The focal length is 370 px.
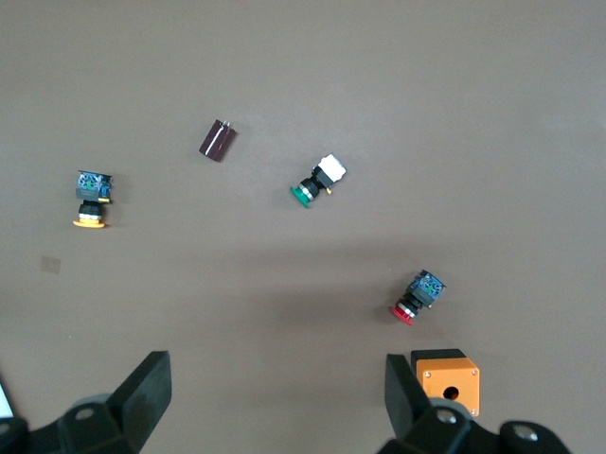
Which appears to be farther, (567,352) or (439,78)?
(567,352)

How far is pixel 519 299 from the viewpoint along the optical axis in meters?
0.55

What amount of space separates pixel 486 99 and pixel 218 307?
49.3 cm

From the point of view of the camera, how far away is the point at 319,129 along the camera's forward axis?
1.715 feet

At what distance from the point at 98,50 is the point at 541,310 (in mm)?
750

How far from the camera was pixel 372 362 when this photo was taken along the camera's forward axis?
22.05 inches

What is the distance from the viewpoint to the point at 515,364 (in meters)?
0.56

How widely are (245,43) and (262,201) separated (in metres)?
0.22

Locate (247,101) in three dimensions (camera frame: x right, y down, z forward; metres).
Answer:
(-0.082, -0.180, 0.520)

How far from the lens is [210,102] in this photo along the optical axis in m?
0.52

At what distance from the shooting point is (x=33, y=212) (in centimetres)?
54.3

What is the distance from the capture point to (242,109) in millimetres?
521

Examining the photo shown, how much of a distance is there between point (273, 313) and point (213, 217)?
0.17 m

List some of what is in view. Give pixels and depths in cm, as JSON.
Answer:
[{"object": "orange box", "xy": [451, 380], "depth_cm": 49.8}]

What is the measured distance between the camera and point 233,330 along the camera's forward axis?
55.7 cm

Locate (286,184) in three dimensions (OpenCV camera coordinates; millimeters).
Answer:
(-27, -63, 532)
